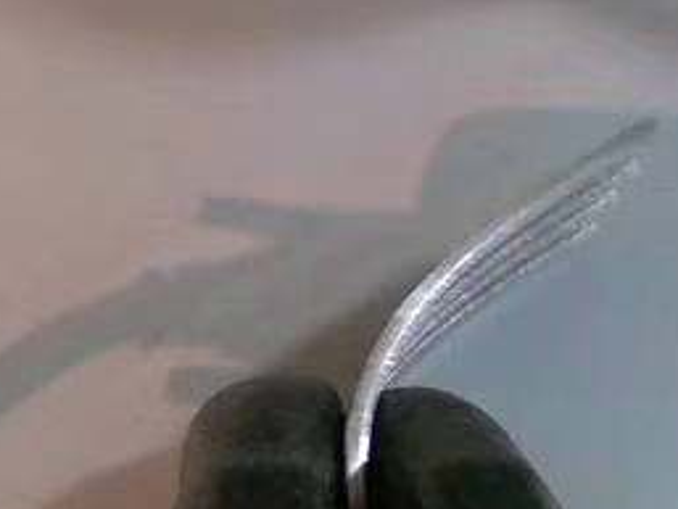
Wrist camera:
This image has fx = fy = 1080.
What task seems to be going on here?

The gripper is picking up or moving a fork.

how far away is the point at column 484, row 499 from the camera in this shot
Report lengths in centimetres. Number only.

7.5

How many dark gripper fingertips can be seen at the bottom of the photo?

Two

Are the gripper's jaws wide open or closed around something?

Closed around something

